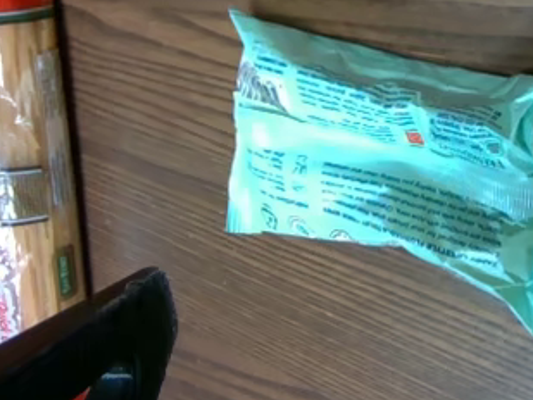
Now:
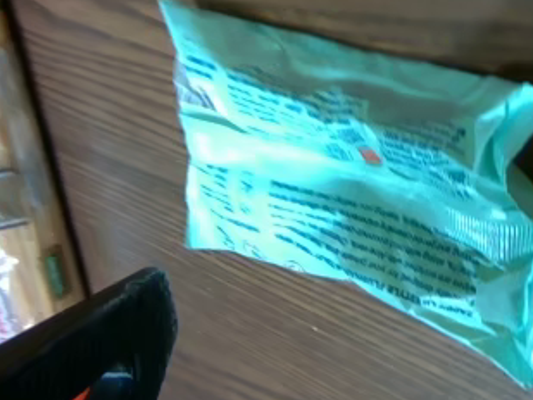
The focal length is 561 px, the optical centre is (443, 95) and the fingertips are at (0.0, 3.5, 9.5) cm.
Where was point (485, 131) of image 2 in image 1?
[519, 111]
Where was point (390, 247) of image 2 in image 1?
[428, 213]
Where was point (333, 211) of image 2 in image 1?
[380, 184]
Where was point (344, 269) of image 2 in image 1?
[389, 231]
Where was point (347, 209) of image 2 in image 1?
[392, 183]
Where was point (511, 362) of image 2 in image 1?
[523, 310]
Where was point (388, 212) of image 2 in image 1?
[426, 186]
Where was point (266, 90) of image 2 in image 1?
[333, 82]
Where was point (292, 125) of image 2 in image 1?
[352, 111]
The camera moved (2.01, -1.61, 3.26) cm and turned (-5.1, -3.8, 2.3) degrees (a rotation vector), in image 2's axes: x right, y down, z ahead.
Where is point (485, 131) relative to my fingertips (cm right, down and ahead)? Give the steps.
Match in image 1: (519, 111)
Lens distortion: small
Corrected for the turn = (519, 111) rotated by (5.1, 3.8, -2.3) degrees = (557, 57)
Parallax in y = 57 − 131 = -74 px
Pixels from centre = 57 − 95 = -38 px
Depth = (focal length × move down − pixels from centre × move ahead) / parallax = (561 × (-1.61) − (-38) × 3.26) / (-74) = (-903.21 − (-123.88)) / (-74) = -779.33 / (-74) = 10.5 cm
Right of the camera = (x − centre x) × depth / focal length = (485 − 443) × 10.5 / 561 = 0.8 cm
Down from the camera = (y − centre y) × depth / focal length = (131 − 95) × 10.5 / 561 = 0.7 cm
Offset = (right, down, depth) − fingertips = (0.8, 0.7, 10.5) − (0.0, 3.5, 9.5) = (0.8, -2.8, 1.0) cm
Would the fingertips close on that exact spot? no
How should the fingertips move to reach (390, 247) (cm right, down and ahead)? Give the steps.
Match in image 1: (428, 213)
Lens distortion: small
Corrected for the turn = (428, 213) rotated by (5.1, 3.8, -2.3) degrees = (469, 161)
Parallax in y = 161 − 247 = -86 px
Pixels from centre = 161 − 95 = 66 px
Depth = (focal length × move down − pixels from centre × move ahead) / parallax = (561 × (-1.61) − 66 × 3.26) / (-86) = (-903.21 − 215.16) / (-86) = -1118.37 / (-86) = 13.0 cm
Right of the camera = (x − centre x) × depth / focal length = (390 − 443) × 13.0 / 561 = -1.2 cm
Down from the camera = (y − centre y) × depth / focal length = (247 − 95) × 13.0 / 561 = 3.5 cm
Offset = (right, down, depth) − fingertips = (-1.2, 3.5, 13.0) − (0.0, 3.5, 9.5) = (-1.2, 0.0, 3.5) cm
Would the fingertips close on that exact spot? no
